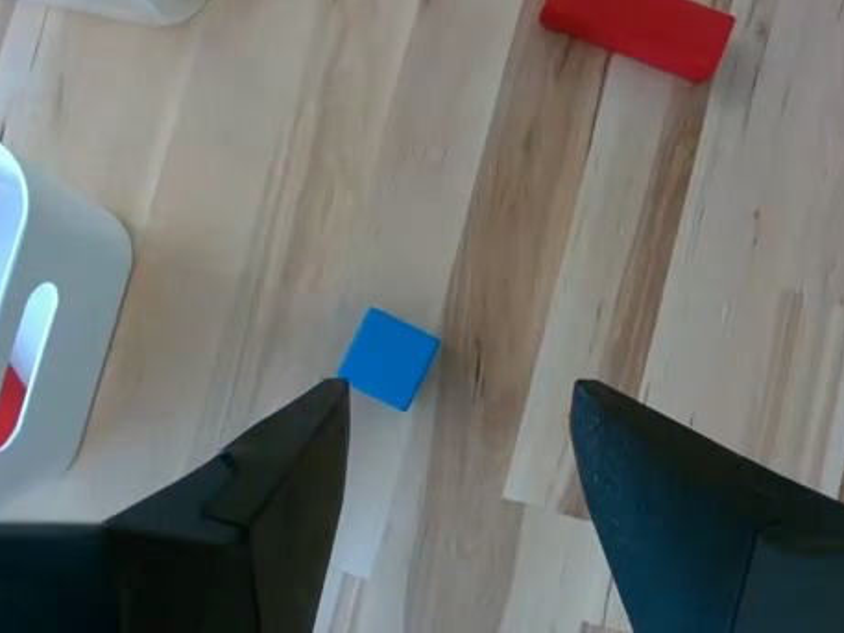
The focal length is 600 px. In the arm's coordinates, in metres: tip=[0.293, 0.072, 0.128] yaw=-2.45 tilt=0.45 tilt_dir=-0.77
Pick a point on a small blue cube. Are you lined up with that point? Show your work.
Small blue cube: at (394, 347)
Where the gripper would land: (460, 383)
Error right in the picture ≈ -0.026 m
Error up in the picture ≈ 0.015 m
Picture right, in the arm's axes = (cos(yaw), sin(yaw)) = (cos(-2.45), sin(-2.45)) = (-0.770, -0.638)
Picture up, in the arm's axes = (-sin(yaw), cos(yaw)) = (0.638, -0.770)
Move = error right · picture right + error up · picture up = -0.026 · (-0.770, -0.638) + 0.015 · (0.638, -0.770) = (0.030, 0.005) m
Goal = tip + move = (0.293, 0.072) + (0.030, 0.005) = (0.323, 0.077) m
Distance to move = √(0.030² + 0.005²) = 0.030 m
Lined up (within 0.02 m)? 0.030 ≥ 0.02, so no
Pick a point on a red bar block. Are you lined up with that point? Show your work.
Red bar block: at (606, 8)
Where the gripper would land: (460, 383)
Error right in the picture ≈ 0.063 m
Error up in the picture ≈ 0.156 m
Picture right, in the arm's axes = (cos(yaw), sin(yaw)) = (cos(-2.45), sin(-2.45)) = (-0.770, -0.638)
Picture up, in the arm's axes = (-sin(yaw), cos(yaw)) = (0.638, -0.770)
Move = error right · picture right + error up · picture up = 0.063 · (-0.770, -0.638) + 0.156 · (0.638, -0.770) = (0.051, -0.160) m
Goal = tip + move = (0.293, 0.072) + (0.051, -0.160) = (0.344, -0.088) m
Distance to move = √(0.051² + (-0.160)²) = 0.168 m
Lined up (within 0.02 m)? 0.168 ≥ 0.02, so no
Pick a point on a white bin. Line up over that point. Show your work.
White bin: at (36, 257)
Where the gripper would land: (460, 383)
Error right in the picture ≈ -0.135 m
Error up in the picture ≈ 0.043 m
Picture right, in the arm's axes = (cos(yaw), sin(yaw)) = (cos(-2.45), sin(-2.45)) = (-0.770, -0.638)
Picture up, in the arm's axes = (-sin(yaw), cos(yaw)) = (0.638, -0.770)
Move = error right · picture right + error up · picture up = -0.135 · (-0.770, -0.638) + 0.043 · (0.638, -0.770) = (0.131, 0.053) m
Goal = tip + move = (0.293, 0.072) + (0.131, 0.053) = (0.424, 0.125) m
Distance to move = √(0.131² + 0.053²) = 0.141 m
Already lined up (within 0.02 m)? 0.141 ≥ 0.02, so no
